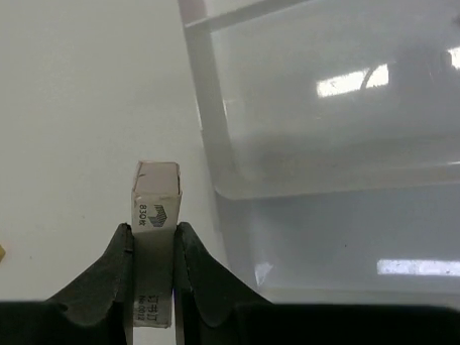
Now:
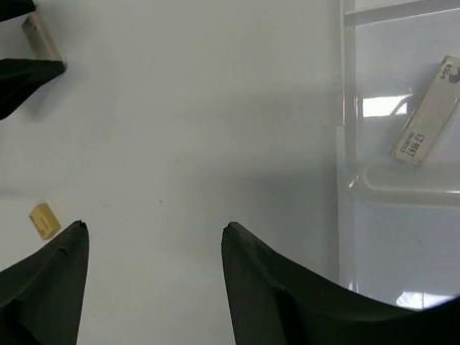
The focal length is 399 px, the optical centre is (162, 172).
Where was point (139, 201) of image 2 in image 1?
[65, 218]
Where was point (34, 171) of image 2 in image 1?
out of view
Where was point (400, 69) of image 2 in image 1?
[254, 67]
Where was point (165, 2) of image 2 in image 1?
[55, 29]
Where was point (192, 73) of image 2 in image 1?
[87, 92]
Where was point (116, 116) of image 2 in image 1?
[32, 141]
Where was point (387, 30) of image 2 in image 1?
[237, 33]
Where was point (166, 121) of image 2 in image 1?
[74, 140]
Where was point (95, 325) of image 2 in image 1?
hidden
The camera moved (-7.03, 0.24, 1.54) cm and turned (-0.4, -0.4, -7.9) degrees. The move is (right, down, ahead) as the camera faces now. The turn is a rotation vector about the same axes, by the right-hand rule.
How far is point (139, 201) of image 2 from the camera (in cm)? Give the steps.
In image 1: (65, 218)
Lens distortion: small
Without the rotation = (65, 218) rotated by (0.4, 0.4, 7.9) degrees = (63, 202)
Shift in x = 63 - 139 = -76 px
Pixels from centre = 63 - 162 = -99 px
Depth = (focal length · move right - pixels from centre · move ahead) / shift = (399 · (-7.03) - (-99) · 1.54) / (-76) = (-2804.97 - (-152.46)) / (-76) = -2652.51 / (-76) = 34.9 cm
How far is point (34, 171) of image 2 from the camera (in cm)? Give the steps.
In image 1: out of view, so can't triangulate
Estimated depth ≈ 42.0 cm
